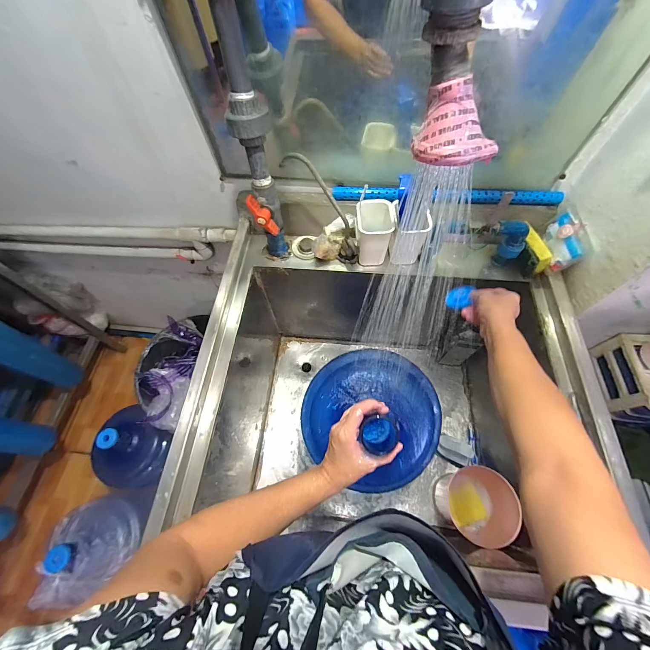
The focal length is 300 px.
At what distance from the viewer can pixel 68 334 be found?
55.60 inches

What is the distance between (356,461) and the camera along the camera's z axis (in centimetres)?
42.6

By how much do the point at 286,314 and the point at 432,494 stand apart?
0.71 metres

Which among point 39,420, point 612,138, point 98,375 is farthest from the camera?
point 98,375

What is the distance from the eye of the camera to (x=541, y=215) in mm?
663

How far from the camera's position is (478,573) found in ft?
1.40

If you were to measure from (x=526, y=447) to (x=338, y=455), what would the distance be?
23.0 cm

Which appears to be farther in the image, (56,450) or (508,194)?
(56,450)

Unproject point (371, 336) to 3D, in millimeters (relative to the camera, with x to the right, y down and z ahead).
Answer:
(162, 39, 1036)

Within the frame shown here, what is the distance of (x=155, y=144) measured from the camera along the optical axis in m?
0.66

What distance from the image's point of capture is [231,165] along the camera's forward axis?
2.277 feet

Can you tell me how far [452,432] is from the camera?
901 millimetres

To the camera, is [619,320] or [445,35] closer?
[445,35]

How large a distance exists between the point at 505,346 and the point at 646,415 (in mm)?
473

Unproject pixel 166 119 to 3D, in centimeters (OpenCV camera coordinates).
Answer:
(-31.9, -41.3, 60.1)

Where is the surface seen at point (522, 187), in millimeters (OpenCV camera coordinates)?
(416, -290, 629)

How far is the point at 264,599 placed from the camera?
21.7 cm

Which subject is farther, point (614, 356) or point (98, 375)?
point (98, 375)

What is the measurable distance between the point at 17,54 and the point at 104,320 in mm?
1140

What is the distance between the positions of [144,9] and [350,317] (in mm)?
820

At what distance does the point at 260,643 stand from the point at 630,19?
3.316 feet

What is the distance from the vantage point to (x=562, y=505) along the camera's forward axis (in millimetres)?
265

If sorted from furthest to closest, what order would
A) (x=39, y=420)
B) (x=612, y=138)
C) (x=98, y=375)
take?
1. (x=98, y=375)
2. (x=39, y=420)
3. (x=612, y=138)
